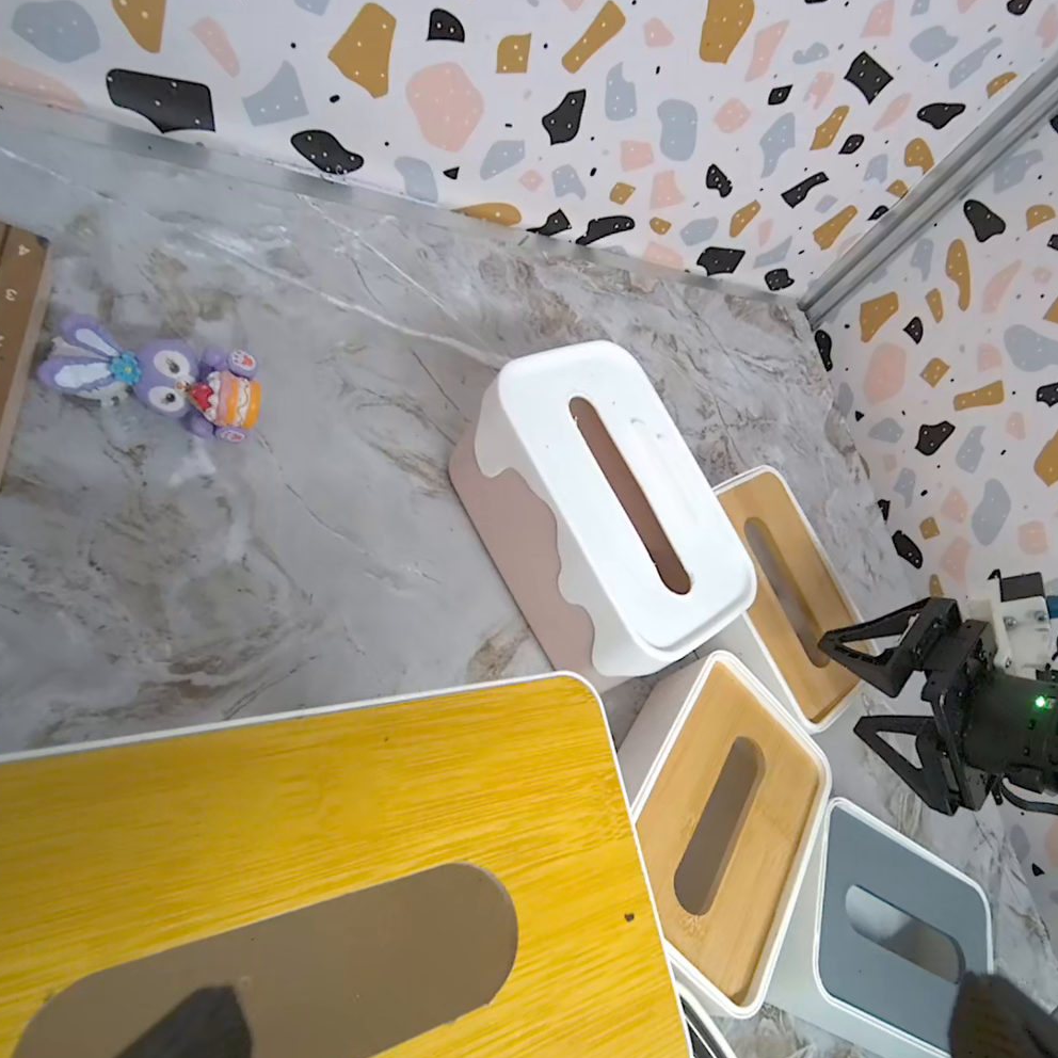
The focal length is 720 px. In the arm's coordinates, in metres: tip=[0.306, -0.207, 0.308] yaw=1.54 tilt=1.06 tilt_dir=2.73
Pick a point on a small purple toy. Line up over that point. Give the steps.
Small purple toy: at (193, 387)
Going straight down, the gripper lands at: (361, 1014)
Error right in the picture ≈ -0.081 m
Error up in the picture ≈ 0.264 m
Picture right, in the arm's axes = (cos(yaw), sin(yaw)) = (cos(1.54), sin(1.54)) = (0.031, 1.000)
Picture up, in the arm's axes = (-sin(yaw), cos(yaw)) = (-1.000, 0.031)
Move = error right × picture right + error up × picture up = -0.081 × (0.031, 1.000) + 0.264 × (-1.000, 0.031) = (-0.267, -0.073) m
Goal = tip + move = (0.306, -0.207) + (-0.267, -0.073) = (0.039, -0.280) m
Length of the move = √((-0.267)² + (-0.073)²) = 0.277 m
Already lined up (within 0.02 m)? 0.277 ≥ 0.02, so no
